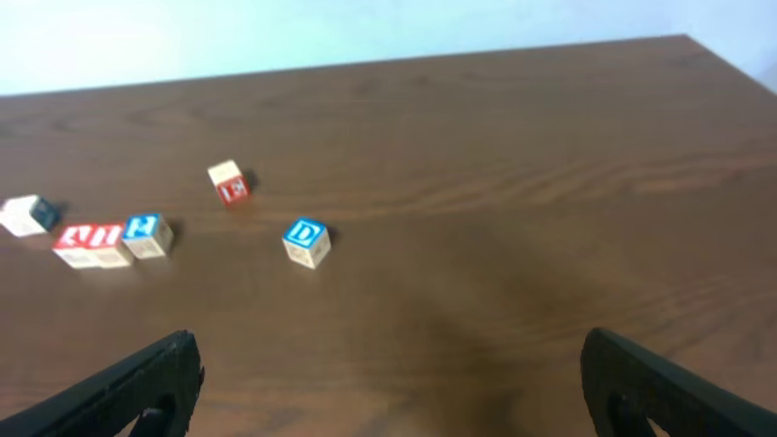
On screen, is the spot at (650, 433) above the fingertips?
No.
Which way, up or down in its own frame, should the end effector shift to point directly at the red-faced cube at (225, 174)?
You'd move down.
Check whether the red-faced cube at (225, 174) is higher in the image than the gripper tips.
Yes.
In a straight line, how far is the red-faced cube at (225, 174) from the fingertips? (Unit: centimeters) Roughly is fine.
That's about 37 cm.
